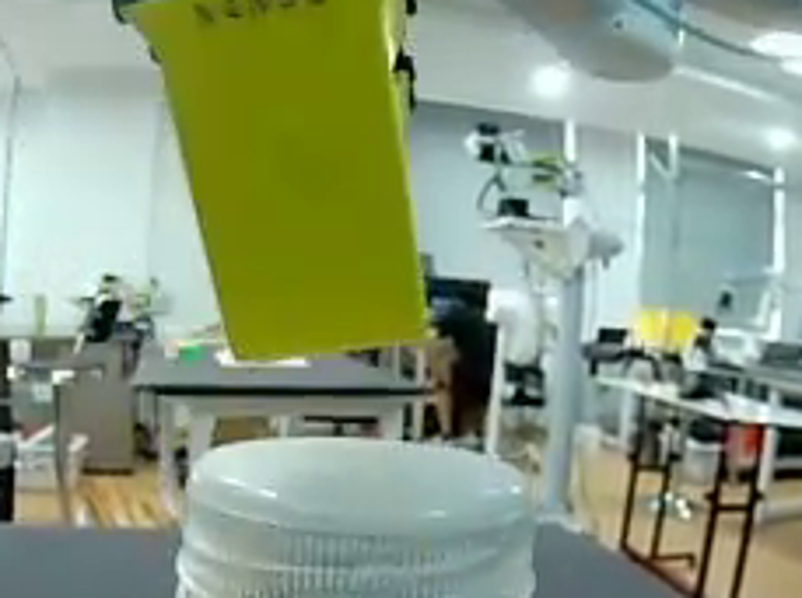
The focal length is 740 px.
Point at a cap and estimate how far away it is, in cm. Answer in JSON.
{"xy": [358, 571], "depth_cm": 7.4}
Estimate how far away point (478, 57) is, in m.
4.02
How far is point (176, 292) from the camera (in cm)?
465.0
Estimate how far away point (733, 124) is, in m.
4.39
